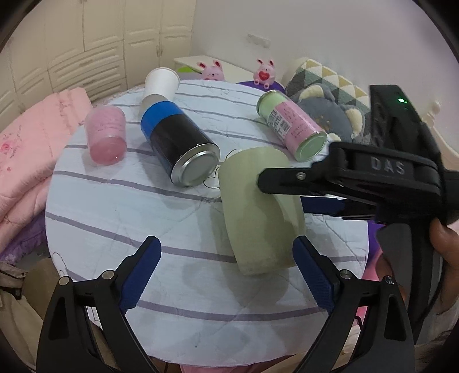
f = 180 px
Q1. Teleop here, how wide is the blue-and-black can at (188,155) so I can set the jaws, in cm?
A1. Probably around 6 centimetres.

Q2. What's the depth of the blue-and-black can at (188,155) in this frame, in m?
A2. Roughly 0.17 metres.

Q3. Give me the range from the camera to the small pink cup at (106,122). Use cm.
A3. Looks like 18 centimetres.

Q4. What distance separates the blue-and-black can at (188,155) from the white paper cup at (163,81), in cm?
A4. ~20 centimetres

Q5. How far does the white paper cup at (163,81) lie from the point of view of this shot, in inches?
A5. It's 10 inches away.

